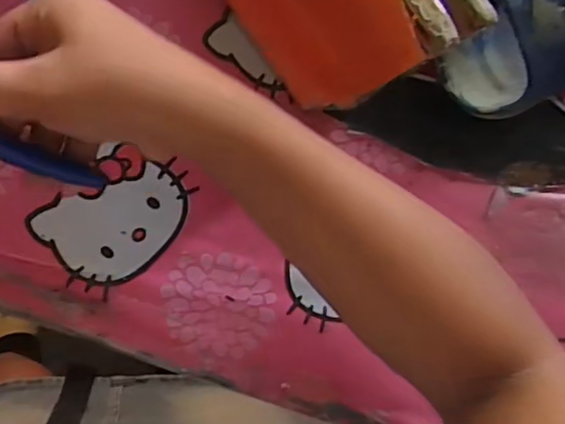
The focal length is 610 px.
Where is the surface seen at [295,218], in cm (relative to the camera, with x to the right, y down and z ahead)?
(0.5, 0.3, 27.9)

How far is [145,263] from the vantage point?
347mm

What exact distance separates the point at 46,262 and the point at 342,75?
20.0 centimetres

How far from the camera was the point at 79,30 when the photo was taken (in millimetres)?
236

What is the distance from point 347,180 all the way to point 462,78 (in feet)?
0.50

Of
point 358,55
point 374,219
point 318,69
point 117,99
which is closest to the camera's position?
point 117,99

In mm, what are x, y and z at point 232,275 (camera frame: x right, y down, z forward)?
(-30, 37, 359)

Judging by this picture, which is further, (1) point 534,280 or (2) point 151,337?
(1) point 534,280

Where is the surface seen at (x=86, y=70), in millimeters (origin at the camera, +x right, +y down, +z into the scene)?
(-78, -56, 234)

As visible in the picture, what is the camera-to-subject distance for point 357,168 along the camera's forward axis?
0.27 metres

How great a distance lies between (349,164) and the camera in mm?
271

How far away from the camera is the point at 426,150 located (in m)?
0.39

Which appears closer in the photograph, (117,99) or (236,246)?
(117,99)

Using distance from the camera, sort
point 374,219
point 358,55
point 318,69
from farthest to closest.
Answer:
point 318,69 > point 358,55 > point 374,219

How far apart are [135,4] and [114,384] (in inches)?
16.83

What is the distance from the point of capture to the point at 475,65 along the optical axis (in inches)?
15.04

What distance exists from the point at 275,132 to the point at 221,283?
0.13m

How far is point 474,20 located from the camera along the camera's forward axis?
28.1 cm

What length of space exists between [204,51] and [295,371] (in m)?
0.20

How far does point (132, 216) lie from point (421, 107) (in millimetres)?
189

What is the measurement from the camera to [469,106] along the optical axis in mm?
373

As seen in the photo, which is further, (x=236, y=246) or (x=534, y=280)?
(x=534, y=280)

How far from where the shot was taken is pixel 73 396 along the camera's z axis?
490 mm
